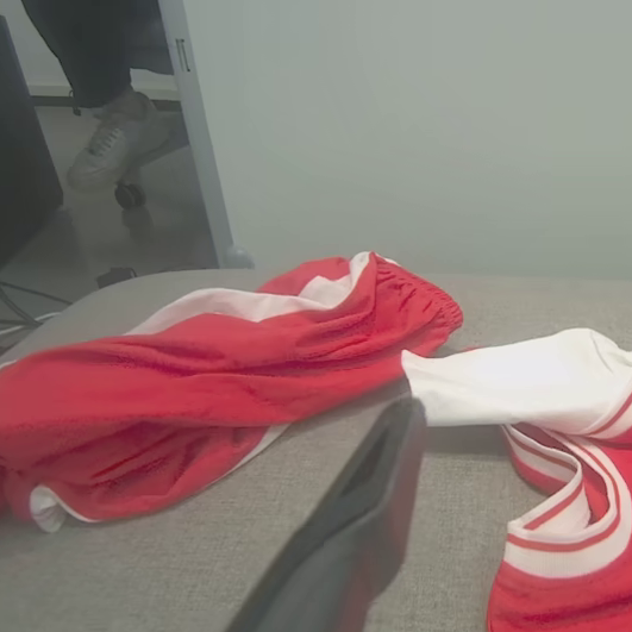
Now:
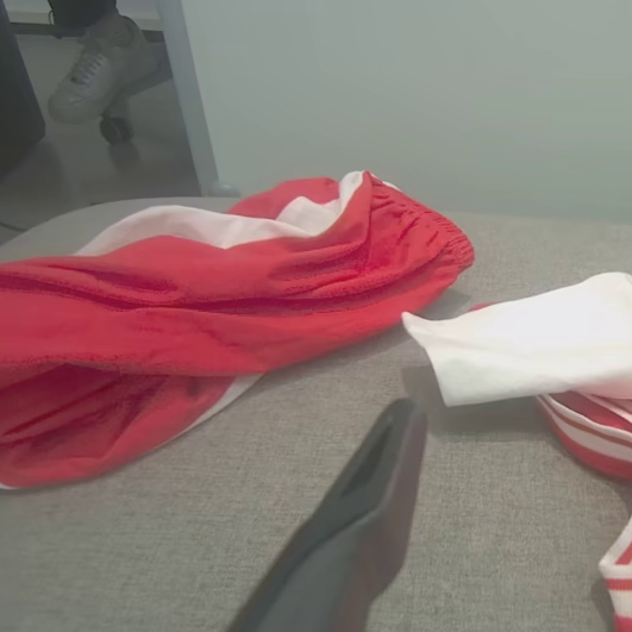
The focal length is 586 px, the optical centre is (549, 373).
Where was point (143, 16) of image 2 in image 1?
[153, 87]
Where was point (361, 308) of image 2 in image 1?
[369, 367]
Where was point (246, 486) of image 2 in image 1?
[282, 513]
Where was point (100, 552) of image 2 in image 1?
[169, 568]
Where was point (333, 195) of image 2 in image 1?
[345, 272]
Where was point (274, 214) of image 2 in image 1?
[297, 292]
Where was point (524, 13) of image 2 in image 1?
[506, 94]
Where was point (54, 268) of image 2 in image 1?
[126, 345]
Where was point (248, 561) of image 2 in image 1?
hidden
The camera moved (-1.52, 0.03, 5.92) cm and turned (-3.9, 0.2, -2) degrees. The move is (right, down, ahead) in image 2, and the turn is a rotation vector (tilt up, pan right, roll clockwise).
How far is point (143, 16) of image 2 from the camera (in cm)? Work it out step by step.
Match in image 1: (153, 87)
Lens distortion: too large to triangulate
Depth ≈ 149.8 cm
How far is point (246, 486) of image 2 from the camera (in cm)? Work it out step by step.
Match in image 1: (282, 513)
Lens distortion: small
Without the rotation = (282, 513) rotated by (3.9, -0.2, 2) degrees = (279, 462)
Disparity in x = 279 − 246 = 33 px
Pixels from centre = 279 − 549 = -270 px
Depth = (focal length × move right − pixels from centre × move ahead) ÷ disparity = (586 × (-1.52) − (-270) × 5.92) ÷ 33 = (-890.72 − (-1598.4)) ÷ 33 = 707.68 ÷ 33 = 21.4 cm
